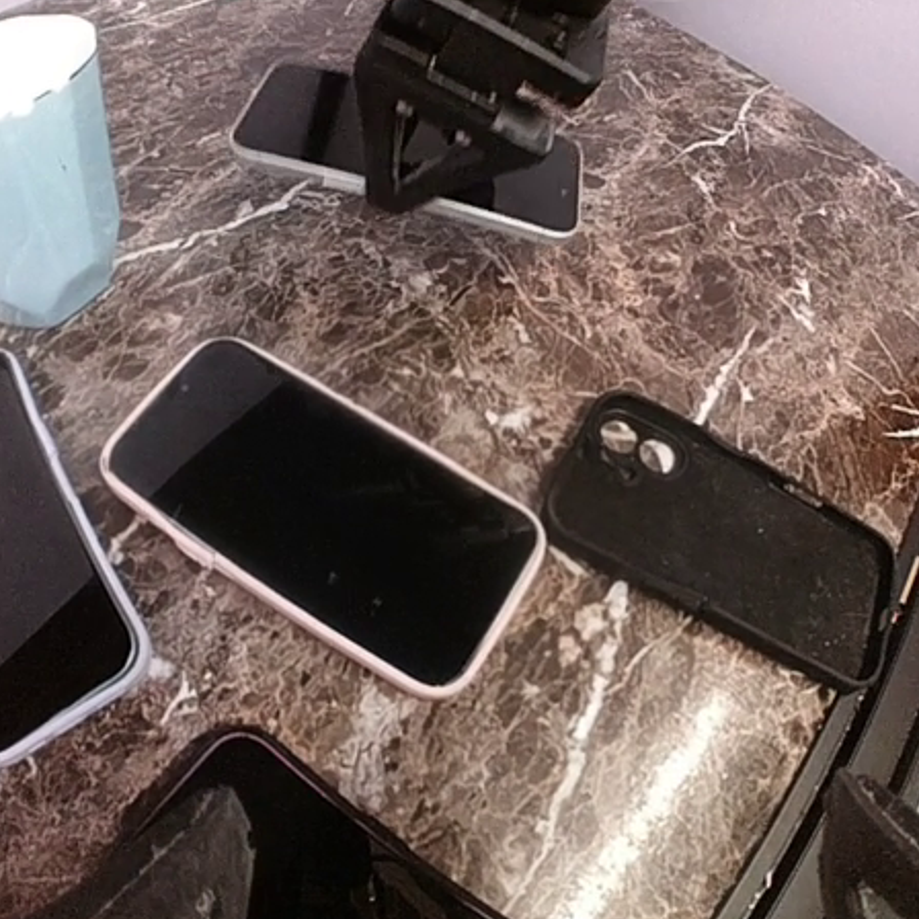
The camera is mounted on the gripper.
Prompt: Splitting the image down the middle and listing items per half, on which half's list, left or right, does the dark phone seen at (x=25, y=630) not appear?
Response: Right.

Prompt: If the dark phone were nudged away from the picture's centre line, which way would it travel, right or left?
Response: Left.

